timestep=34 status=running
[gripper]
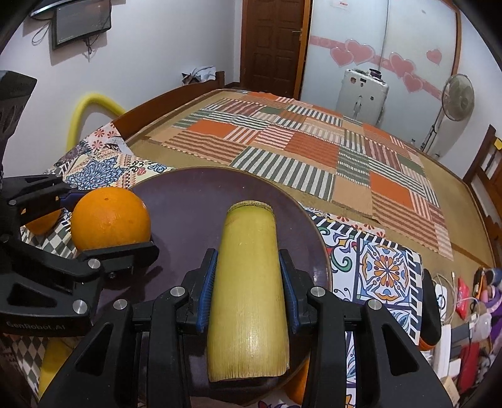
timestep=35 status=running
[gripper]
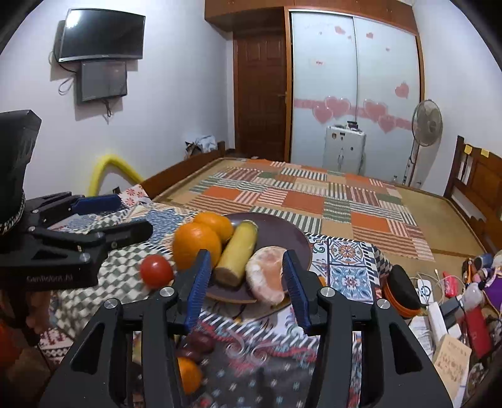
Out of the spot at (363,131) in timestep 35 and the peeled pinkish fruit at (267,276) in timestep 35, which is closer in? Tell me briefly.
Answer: The peeled pinkish fruit at (267,276) in timestep 35 is the nearer one.
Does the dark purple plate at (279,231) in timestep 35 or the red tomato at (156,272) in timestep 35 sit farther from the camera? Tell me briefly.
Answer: It's the dark purple plate.
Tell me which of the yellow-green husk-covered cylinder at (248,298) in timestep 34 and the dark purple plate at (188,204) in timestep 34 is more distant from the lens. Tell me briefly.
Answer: Looks like the dark purple plate.
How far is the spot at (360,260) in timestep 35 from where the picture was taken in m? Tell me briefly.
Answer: Depth: 0.267 m.
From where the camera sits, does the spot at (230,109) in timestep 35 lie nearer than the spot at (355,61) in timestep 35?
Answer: No.
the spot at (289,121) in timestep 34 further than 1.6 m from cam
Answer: No.
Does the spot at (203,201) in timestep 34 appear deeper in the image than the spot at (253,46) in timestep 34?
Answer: No.
